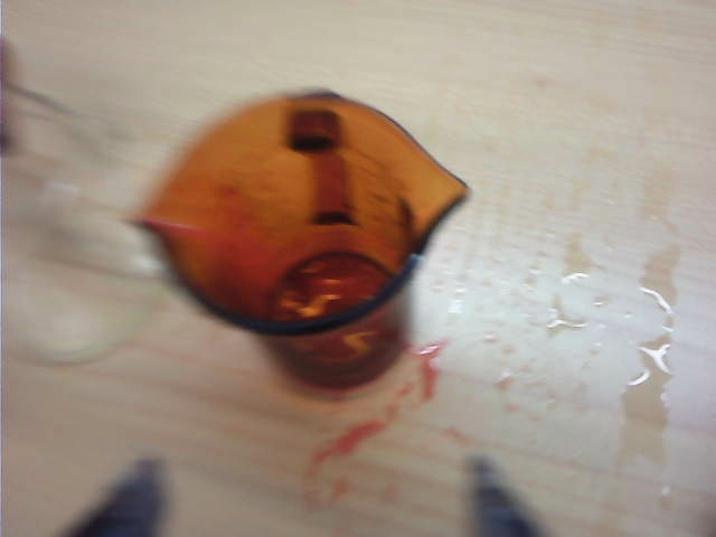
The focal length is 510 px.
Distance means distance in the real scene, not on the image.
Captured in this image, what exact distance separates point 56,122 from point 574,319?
0.22 meters

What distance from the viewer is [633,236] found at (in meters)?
0.17

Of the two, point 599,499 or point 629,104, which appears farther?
point 629,104

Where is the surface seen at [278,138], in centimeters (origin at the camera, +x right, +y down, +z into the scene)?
(-2.2, -3.3, 13.1)

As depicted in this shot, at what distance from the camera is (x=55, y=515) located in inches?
5.83

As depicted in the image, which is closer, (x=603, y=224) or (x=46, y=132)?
(x=603, y=224)

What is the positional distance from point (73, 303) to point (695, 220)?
0.21m

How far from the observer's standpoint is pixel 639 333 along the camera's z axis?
0.15 meters

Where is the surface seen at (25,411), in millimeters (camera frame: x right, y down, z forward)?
(-108, 46, 162)

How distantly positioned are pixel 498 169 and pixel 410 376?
8.3cm

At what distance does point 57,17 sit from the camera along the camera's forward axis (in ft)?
0.82

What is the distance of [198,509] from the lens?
0.14 m

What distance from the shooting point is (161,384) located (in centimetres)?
16.2

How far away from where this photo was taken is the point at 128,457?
15.3 centimetres

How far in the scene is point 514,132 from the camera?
0.630ft

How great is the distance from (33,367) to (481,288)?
0.492 feet

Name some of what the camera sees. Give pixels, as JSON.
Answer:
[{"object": "amber cup", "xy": [308, 239]}]

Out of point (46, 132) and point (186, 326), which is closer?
point (186, 326)
